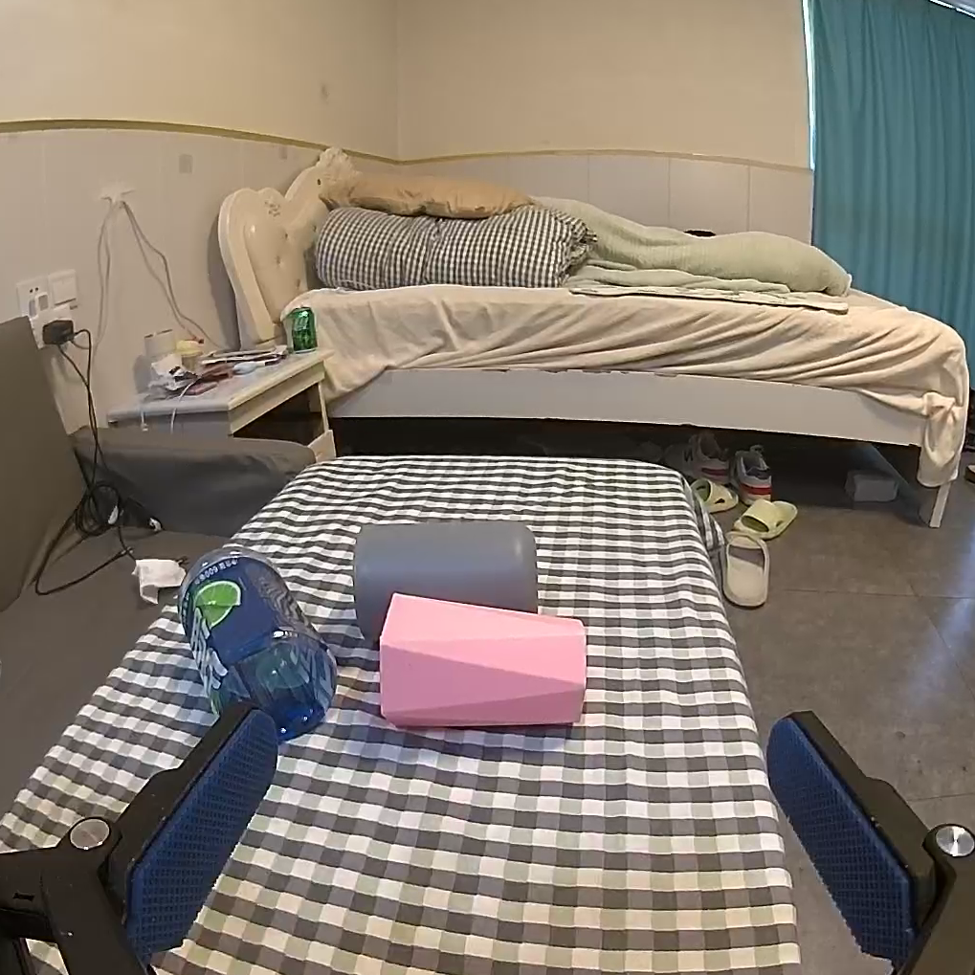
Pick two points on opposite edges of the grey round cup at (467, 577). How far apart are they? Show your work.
Actual size ≈ 10.2 cm
Edges: (353, 587), (537, 571)
Apparent size = √((537 - 353)² + (587 - 571)²) = 185 px
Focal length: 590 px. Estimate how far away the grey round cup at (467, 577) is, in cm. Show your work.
Distance from the camera = focal length · actual size / apparent size = 590 · 10.2 / 185 = 32.5 cm
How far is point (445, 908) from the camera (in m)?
0.202
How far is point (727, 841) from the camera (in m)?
0.224
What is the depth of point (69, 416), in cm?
97.5
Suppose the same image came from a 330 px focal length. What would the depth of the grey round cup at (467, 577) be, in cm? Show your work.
Distance from the camera = focal length · actual size / apparent size = 330 · 10.2 / 185 = 18.2 cm
